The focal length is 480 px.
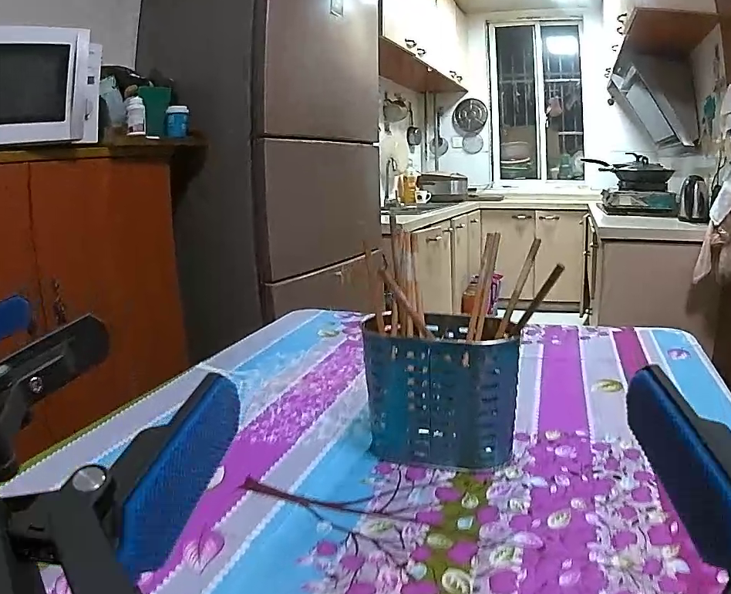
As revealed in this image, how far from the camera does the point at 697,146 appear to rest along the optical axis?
182.8cm

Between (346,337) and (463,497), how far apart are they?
1.512 ft

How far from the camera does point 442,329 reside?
483 millimetres

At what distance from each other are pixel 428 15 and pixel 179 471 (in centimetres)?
302.2

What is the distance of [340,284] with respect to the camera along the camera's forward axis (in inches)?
54.38

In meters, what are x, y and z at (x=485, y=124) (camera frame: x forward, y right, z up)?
(3.476, 0.930, 1.357)

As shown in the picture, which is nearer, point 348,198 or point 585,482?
point 585,482

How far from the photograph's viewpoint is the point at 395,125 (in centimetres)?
312.8

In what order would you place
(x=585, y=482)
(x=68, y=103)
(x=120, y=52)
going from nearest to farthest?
(x=585, y=482)
(x=68, y=103)
(x=120, y=52)

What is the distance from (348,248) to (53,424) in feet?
3.126

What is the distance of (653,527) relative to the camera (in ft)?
1.012

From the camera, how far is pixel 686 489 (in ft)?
0.250

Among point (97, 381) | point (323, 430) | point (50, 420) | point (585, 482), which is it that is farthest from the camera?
point (97, 381)

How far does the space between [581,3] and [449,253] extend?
229.4 cm

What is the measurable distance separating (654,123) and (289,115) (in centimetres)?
220.0

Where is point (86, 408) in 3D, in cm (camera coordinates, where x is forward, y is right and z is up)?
(93.1, -64.5, -26.7)

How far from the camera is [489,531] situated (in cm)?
35.2

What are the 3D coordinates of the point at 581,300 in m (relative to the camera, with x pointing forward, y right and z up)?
(3.069, 1.501, -0.046)

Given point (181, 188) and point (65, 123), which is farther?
point (181, 188)

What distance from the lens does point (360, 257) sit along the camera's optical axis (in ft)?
4.807

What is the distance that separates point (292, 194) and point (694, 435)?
45.07 inches

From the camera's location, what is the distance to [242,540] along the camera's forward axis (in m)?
0.358

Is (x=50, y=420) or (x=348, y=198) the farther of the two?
(x=348, y=198)
